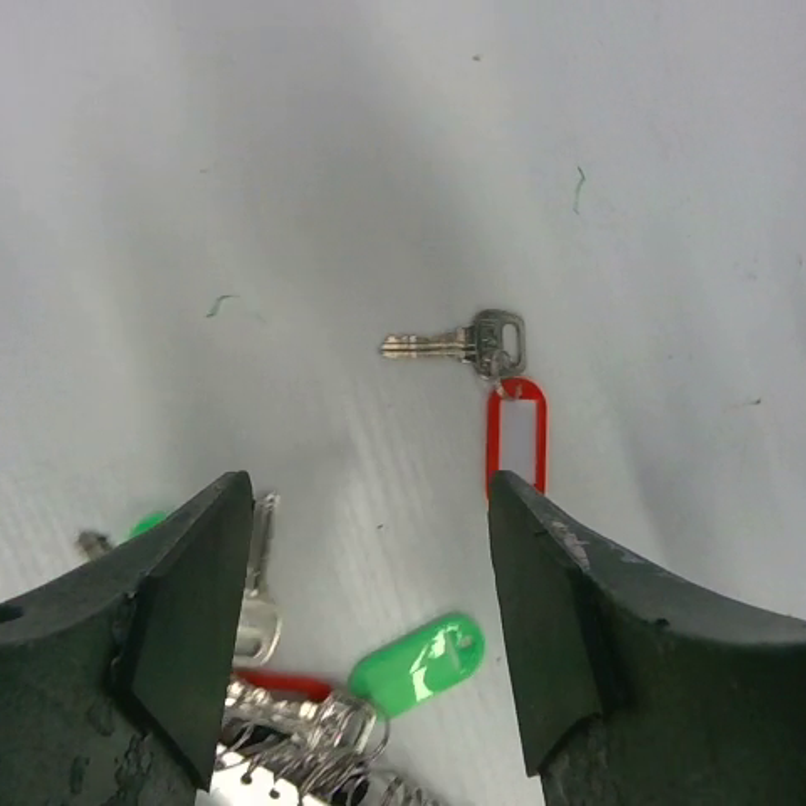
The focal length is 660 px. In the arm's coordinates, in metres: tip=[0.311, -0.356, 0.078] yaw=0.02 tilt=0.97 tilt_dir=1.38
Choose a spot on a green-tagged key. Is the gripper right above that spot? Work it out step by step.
Green-tagged key: at (437, 655)
Spot straight below the gripper: (315, 474)
Gap right in the image ≈ 0.040 m
Gap up in the image ≈ -0.060 m
Image right, in the arm's axes = (cos(yaw), sin(yaw)) = (cos(0.02), sin(0.02)) = (1.000, 0.020)
Image up, in the arm's axes = (-sin(yaw), cos(yaw)) = (-0.020, 1.000)
Move = gap right · image right + gap up · image up = 0.040 · (1.000, 0.020) + (-0.060) · (-0.020, 1.000) = (0.041, -0.059) m
Target = tip + move = (0.311, -0.356) + (0.041, -0.059) = (0.352, -0.415) m
Distance to move = √(0.041² + (-0.059)²) = 0.072 m
Lined up (within 0.02 m)? 0.072 ≥ 0.02, so no
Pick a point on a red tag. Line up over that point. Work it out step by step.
Red tag: at (514, 387)
Spot straight below the gripper: (315, 474)
Gap right in the image ≈ 0.069 m
Gap up in the image ≈ 0.029 m
Image right, in the arm's axes = (cos(yaw), sin(yaw)) = (cos(0.02), sin(0.02)) = (1.000, 0.020)
Image up, in the arm's axes = (-sin(yaw), cos(yaw)) = (-0.020, 1.000)
Move = gap right · image right + gap up · image up = 0.069 · (1.000, 0.020) + 0.029 · (-0.020, 1.000) = (0.068, 0.030) m
Target = tip + move = (0.311, -0.356) + (0.068, 0.030) = (0.379, -0.326) m
Distance to move = √(0.068² + 0.030²) = 0.074 m
Lined up already (within 0.02 m)? 0.074 ≥ 0.02, so no
